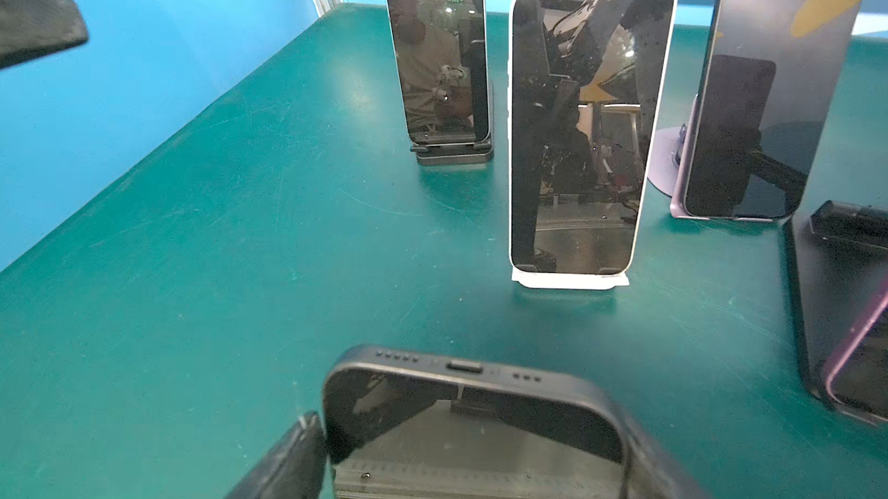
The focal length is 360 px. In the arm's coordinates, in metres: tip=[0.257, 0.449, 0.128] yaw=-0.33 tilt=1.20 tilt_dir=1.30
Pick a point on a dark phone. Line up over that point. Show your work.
Dark phone: pixel (472, 462)
Where the gripper would land: (451, 428)
Error right in the image ≈ 0.006 m
Error up in the image ≈ -0.008 m
Image right, in the arm's axes = (cos(yaw), sin(yaw)) = (cos(-0.33), sin(-0.33)) = (0.946, -0.324)
Image up, in the arm's axes = (-sin(yaw), cos(yaw)) = (0.324, 0.946)
Move = error right × image right + error up × image up = 0.006 × (0.946, -0.324) + (-0.008) × (0.324, 0.946) = (0.003, -0.010) m
Target = tip + move = (0.257, 0.449) + (0.003, -0.010) = (0.260, 0.439) m
Distance to move = √(0.003² + (-0.010)²) = 0.010 m
Lined up before the move (within 0.02 m)? 0.010 < 0.02, so yes
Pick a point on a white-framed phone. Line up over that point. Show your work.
White-framed phone: pixel (585, 120)
Where the gripper would land: (451, 428)
Error right in the image ≈ 0.068 m
Error up in the image ≈ 0.133 m
Image right, in the arm's axes = (cos(yaw), sin(yaw)) = (cos(-0.33), sin(-0.33)) = (0.946, -0.324)
Image up, in the arm's axes = (-sin(yaw), cos(yaw)) = (0.324, 0.946)
Move = error right × image right + error up × image up = 0.068 × (0.946, -0.324) + 0.133 × (0.324, 0.946) = (0.107, 0.104) m
Target = tip + move = (0.257, 0.449) + (0.107, 0.104) = (0.364, 0.553) m
Distance to move = √(0.107² + 0.104²) = 0.149 m
Lined up before the move (within 0.02 m)? 0.149 ≥ 0.02, so no
